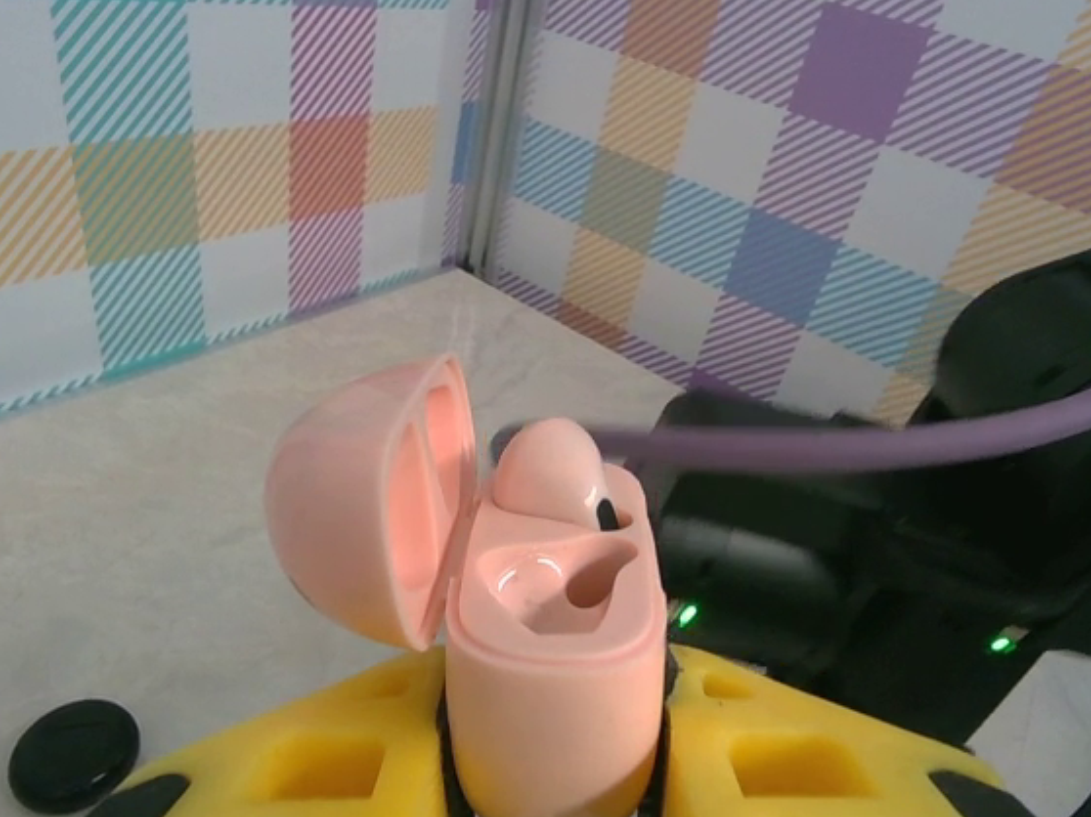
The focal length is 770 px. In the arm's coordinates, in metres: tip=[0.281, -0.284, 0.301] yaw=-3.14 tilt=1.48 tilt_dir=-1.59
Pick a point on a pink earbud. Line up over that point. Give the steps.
Pink earbud: at (550, 473)
Going straight down, the gripper lands at: (556, 693)
Gap right in the picture ≈ -0.006 m
Gap up in the picture ≈ 0.009 m
Picture right, in the arm's axes = (cos(yaw), sin(yaw)) = (cos(-3.14), sin(-3.14)) = (-1.000, -0.002)
Picture up, in the arm's axes = (-sin(yaw), cos(yaw)) = (0.002, -1.000)
Move = gap right × picture right + gap up × picture up = -0.006 × (-1.000, -0.002) + 0.009 × (0.002, -1.000) = (0.006, -0.009) m
Target = tip + move = (0.281, -0.284) + (0.006, -0.009) = (0.287, -0.293) m
Length of the move = √(0.006² + (-0.009)²) = 0.011 m
Lined up before moving (within 0.02 m)? 0.011 < 0.02, so yes
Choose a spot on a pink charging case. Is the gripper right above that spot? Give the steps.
Pink charging case: at (390, 536)
Going straight down, the gripper lands at: (556, 693)
Gap right in the picture ≈ -0.021 m
Gap up in the picture ≈ -0.009 m (measured parallel to the ground, though from here the point appears above the landing spot)
Picture right, in the arm's axes = (cos(yaw), sin(yaw)) = (cos(-3.14), sin(-3.14)) = (-1.000, -0.002)
Picture up, in the arm's axes = (-sin(yaw), cos(yaw)) = (0.002, -1.000)
Move = gap right × picture right + gap up × picture up = -0.021 × (-1.000, -0.002) + (-0.009) × (0.002, -1.000) = (0.021, 0.009) m
Target = tip + move = (0.281, -0.284) + (0.021, 0.009) = (0.302, -0.275) m
Length of the move = √(0.021² + 0.009²) = 0.023 m
Lined up (within 0.02 m)? 0.023 ≥ 0.02, so no
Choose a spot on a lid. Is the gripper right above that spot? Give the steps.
Lid: at (372, 477)
Going straight down, the gripper lands at: (556, 693)
Gap right in the picture ≈ -0.023 m
Gap up in the picture ≈ -0.006 m (measured parallel to the ground, though from here the point appears above the landing spot)
Picture right, in the arm's axes = (cos(yaw), sin(yaw)) = (cos(-3.14), sin(-3.14)) = (-1.000, -0.002)
Picture up, in the arm's axes = (-sin(yaw), cos(yaw)) = (0.002, -1.000)
Move = gap right × picture right + gap up × picture up = -0.023 × (-1.000, -0.002) + (-0.006) × (0.002, -1.000) = (0.023, 0.006) m
Target = tip + move = (0.281, -0.284) + (0.023, 0.006) = (0.304, -0.278) m
Length of the move = √(0.023² + 0.006²) = 0.024 m
Lined up (within 0.02 m)? 0.024 ≥ 0.02, so no
